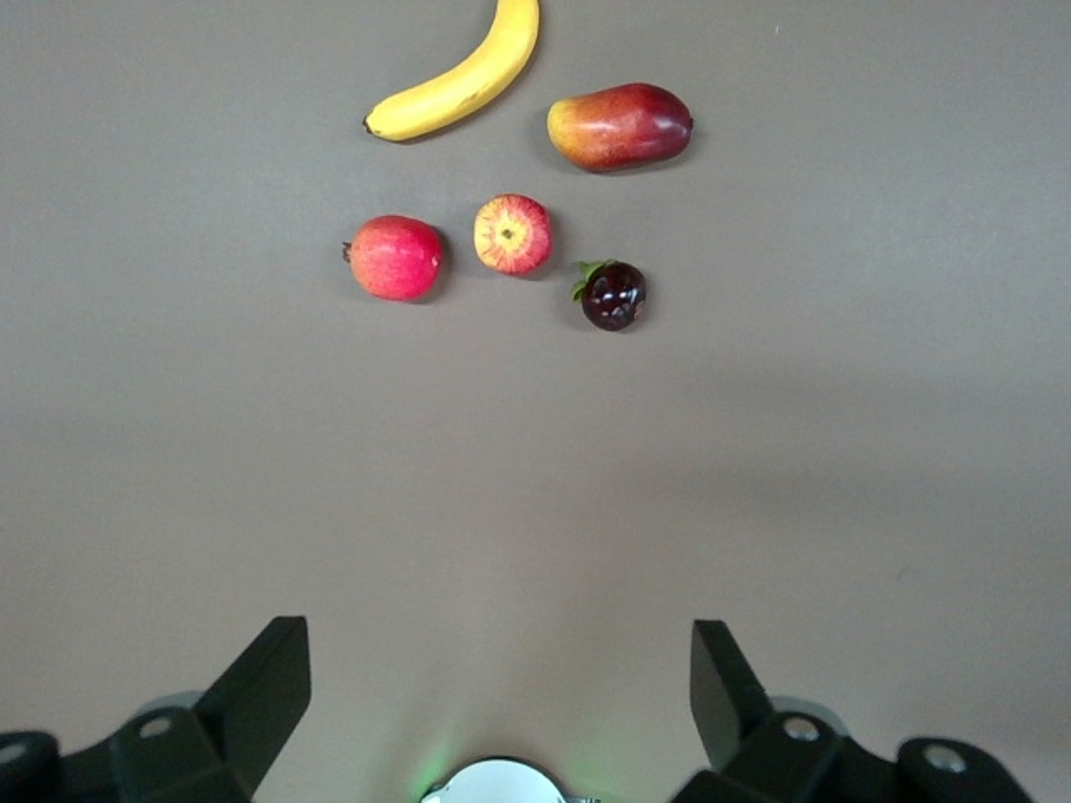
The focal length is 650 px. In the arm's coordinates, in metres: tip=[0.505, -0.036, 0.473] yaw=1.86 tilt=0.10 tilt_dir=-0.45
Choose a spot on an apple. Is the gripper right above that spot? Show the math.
Apple: pixel (511, 233)
Spot straight below the gripper: (564, 391)
Error right in the image ≈ -0.040 m
Error up in the image ≈ 0.144 m
Image right, in the arm's axes = (cos(yaw), sin(yaw)) = (cos(1.86), sin(1.86)) = (-0.285, 0.958)
Image up, in the arm's axes = (-sin(yaw), cos(yaw)) = (-0.958, -0.285)
Move = error right · image right + error up · image up = -0.040 · (-0.285, 0.958) + 0.144 · (-0.958, -0.285) = (-0.127, -0.079) m
New position = tip + move = (0.505, -0.036) + (-0.127, -0.079) = (0.378, -0.115) m
Distance to move = √((-0.127)² + (-0.079)²) = 0.150 m
Lined up (within 0.02 m)? 0.150 ≥ 0.02, so no
